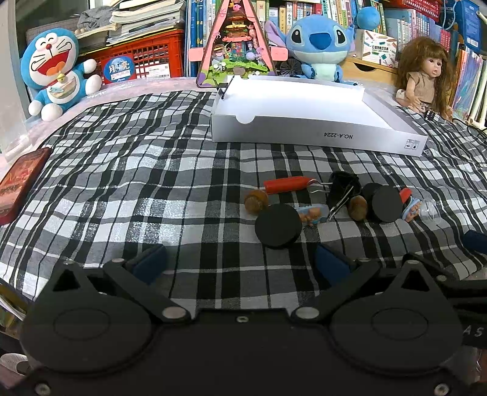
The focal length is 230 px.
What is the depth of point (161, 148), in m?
0.245
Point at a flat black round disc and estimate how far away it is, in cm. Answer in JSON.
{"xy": [278, 224], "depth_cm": 15.2}
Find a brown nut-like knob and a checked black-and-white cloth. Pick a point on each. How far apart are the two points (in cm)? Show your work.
Brown nut-like knob: at (256, 200), depth: about 17.7 cm
Checked black-and-white cloth: at (137, 183), depth: about 19.9 cm
Difference in the image plane: about 11.1 cm
Depth difference = 19.9 - 17.7 = 2.2 cm
Total distance = sqrt(difference in the image plane^2 + depth difference^2) = sqrt(11.1^2 + 2.2^2) = 11.3 cm
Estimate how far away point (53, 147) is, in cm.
27.6
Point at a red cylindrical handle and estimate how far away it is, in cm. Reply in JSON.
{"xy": [285, 184], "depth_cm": 19.8}
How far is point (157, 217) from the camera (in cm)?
17.1
